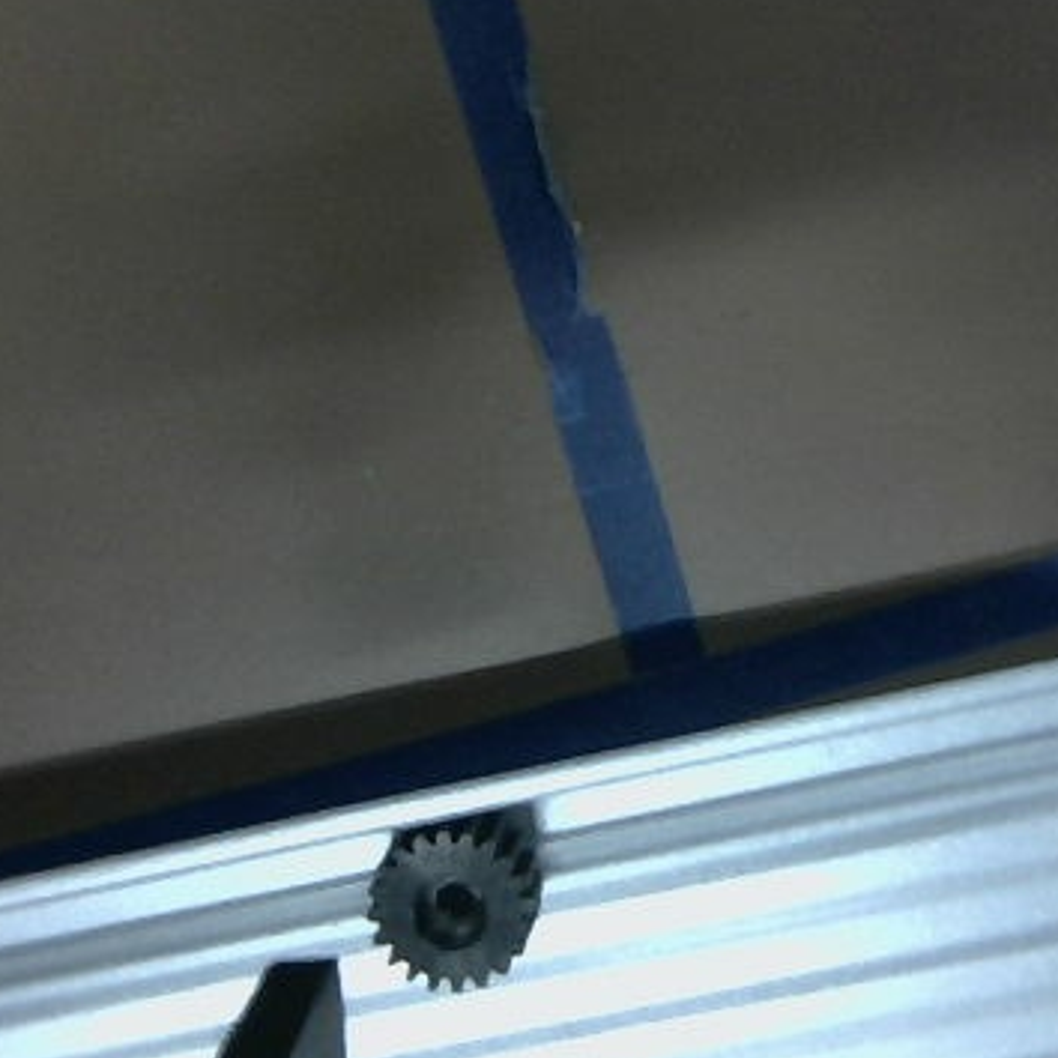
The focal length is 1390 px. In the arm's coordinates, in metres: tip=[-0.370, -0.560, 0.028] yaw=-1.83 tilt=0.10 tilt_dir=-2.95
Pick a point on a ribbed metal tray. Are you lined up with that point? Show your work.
Ribbed metal tray: at (948, 963)
Spot straight below the gripper: (731, 860)
Error right in the image ≈ 0.031 m
Error up in the image ≈ -0.018 m
Image right, in the arm's axes = (cos(yaw), sin(yaw)) = (cos(-1.83), sin(-1.83)) = (-0.256, -0.967)
Image up, in the arm's axes = (-sin(yaw), cos(yaw)) = (0.967, -0.256)
Move = error right × image right + error up × image up = 0.031 × (-0.256, -0.967) + (-0.018) × (0.967, -0.256) = (-0.025, -0.025) m
New position = tip + move = (-0.370, -0.560) + (-0.025, -0.025) = (-0.395, -0.585) m
Distance to move = √((-0.025)² + (-0.025)²) = 0.035 m
Lined up (within 0.02 m)? 0.035 ≥ 0.02, so no
